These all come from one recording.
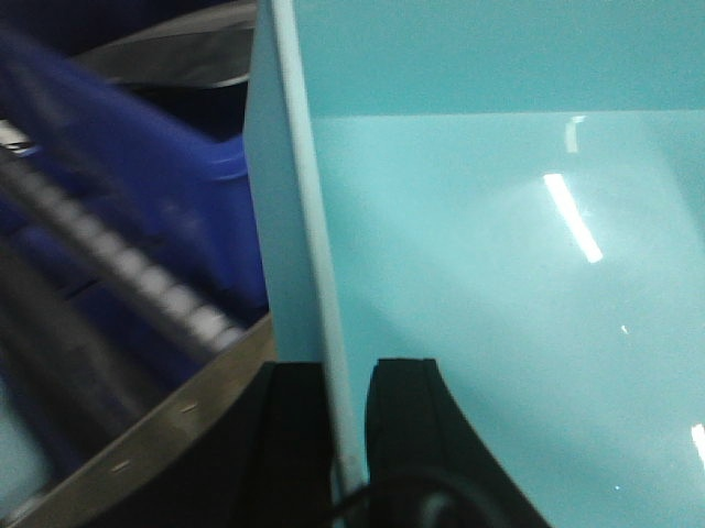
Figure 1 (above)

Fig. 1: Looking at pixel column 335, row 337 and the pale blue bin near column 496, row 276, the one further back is the pale blue bin near column 496, row 276.
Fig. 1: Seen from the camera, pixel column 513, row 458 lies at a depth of 19.5 cm.
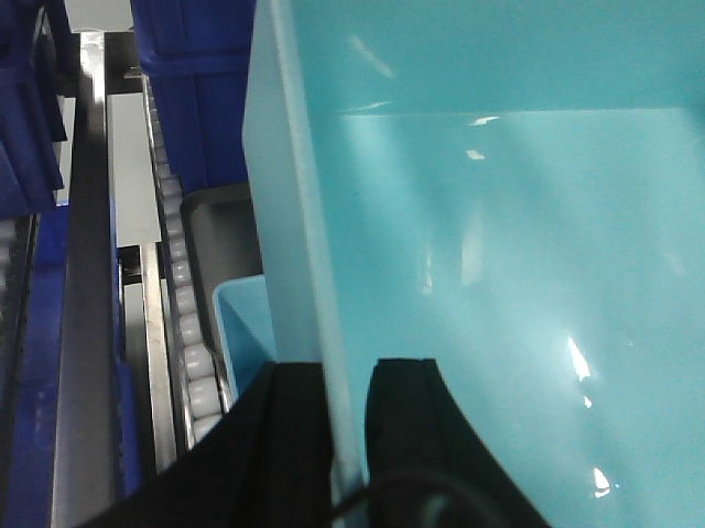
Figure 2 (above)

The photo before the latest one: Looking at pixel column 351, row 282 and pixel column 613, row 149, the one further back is pixel column 613, row 149.
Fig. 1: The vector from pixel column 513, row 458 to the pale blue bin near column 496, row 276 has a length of 6.6 cm.
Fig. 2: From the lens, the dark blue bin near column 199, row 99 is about 57.8 cm away.
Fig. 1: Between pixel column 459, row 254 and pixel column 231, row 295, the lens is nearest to pixel column 459, row 254.
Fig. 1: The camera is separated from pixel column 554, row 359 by 21.0 cm.
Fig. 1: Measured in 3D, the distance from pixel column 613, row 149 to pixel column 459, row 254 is 9.3 cm.
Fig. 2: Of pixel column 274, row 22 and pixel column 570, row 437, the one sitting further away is pixel column 570, row 437.
